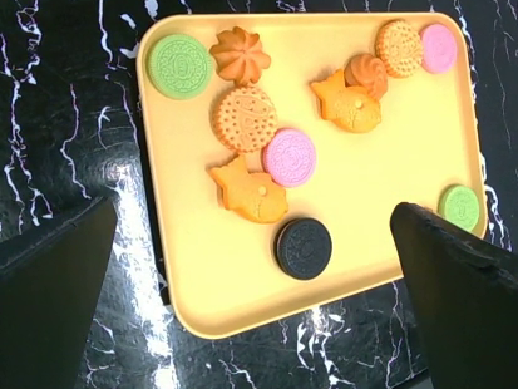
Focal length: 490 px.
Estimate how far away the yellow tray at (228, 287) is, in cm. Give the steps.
True size ≈ 22.2 cm
Edge pixels: (296, 14), (333, 299)
Size in pixels = sqrt((333 - 296)^2 + (299 - 14)^2) = 287 px
Depth = focal length * true size / size in pixels = 490 * 22.2 / 287 = 37.9 cm
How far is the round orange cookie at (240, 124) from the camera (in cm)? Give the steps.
True size ≈ 4.9 cm
Edge pixels: (223, 143), (269, 96)
Size in pixels = sqrt((269 - 223)^2 + (143 - 96)^2) = 66 px
Depth = focal length * true size / size in pixels = 490 * 4.9 / 66 = 36.4 cm
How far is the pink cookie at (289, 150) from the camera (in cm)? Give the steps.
True size ≈ 4.2 cm
Edge pixels: (289, 129), (289, 186)
Size in pixels = 186 - 129 = 57 px
Depth = focal length * true size / size in pixels = 490 * 4.2 / 57 = 36.1 cm
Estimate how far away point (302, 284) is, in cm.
37.6
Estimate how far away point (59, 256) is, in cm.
10.7
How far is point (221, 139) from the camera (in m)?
0.345
